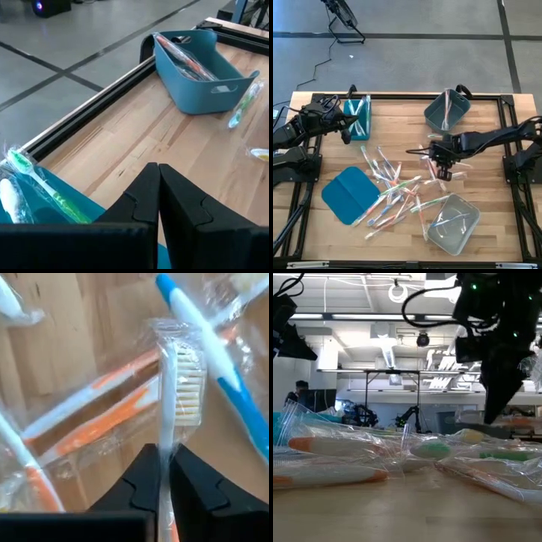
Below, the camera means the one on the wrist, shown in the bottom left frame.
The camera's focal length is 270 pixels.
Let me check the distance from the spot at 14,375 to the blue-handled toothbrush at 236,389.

Approximately 4.7 inches

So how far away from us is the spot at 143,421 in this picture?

Approximately 6.1 inches

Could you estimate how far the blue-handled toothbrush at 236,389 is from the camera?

Approximately 5.5 inches

